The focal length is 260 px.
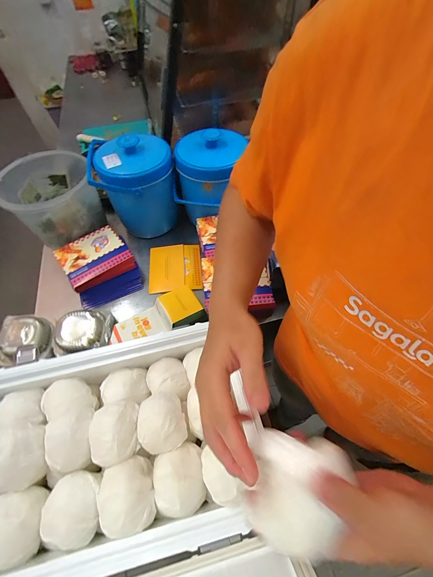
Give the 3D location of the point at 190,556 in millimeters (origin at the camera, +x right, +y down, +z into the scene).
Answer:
(-34, 353, 345)

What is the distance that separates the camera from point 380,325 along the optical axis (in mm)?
230

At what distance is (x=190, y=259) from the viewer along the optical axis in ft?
2.72

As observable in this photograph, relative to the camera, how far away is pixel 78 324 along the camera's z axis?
2.076ft

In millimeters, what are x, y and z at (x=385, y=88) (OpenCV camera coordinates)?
(115, -137, 179)

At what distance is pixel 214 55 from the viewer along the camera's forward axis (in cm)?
71.8

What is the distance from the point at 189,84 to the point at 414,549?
3.271 ft

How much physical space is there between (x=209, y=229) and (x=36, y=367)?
0.55 m

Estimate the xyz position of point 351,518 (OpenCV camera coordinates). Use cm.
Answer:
(10.6, 18.0, 20.4)

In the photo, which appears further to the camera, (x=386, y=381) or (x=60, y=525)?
(x=60, y=525)

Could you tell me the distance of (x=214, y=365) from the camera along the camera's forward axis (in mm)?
278

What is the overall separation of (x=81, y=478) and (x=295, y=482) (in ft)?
1.18

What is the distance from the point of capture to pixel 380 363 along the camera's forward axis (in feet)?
0.81

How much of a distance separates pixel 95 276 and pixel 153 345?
0.32m

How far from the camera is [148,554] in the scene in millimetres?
350

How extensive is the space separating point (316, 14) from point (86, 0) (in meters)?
2.29

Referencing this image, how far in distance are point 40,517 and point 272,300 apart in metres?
0.58

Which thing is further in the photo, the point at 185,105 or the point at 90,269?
the point at 185,105

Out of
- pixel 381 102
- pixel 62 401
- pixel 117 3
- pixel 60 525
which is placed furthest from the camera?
pixel 117 3

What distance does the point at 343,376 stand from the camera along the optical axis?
0.30 metres

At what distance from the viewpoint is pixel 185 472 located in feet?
1.29

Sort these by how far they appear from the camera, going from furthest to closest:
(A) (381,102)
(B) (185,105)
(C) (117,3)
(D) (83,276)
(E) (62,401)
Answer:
(C) (117,3), (B) (185,105), (D) (83,276), (E) (62,401), (A) (381,102)

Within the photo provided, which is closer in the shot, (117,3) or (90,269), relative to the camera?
(90,269)
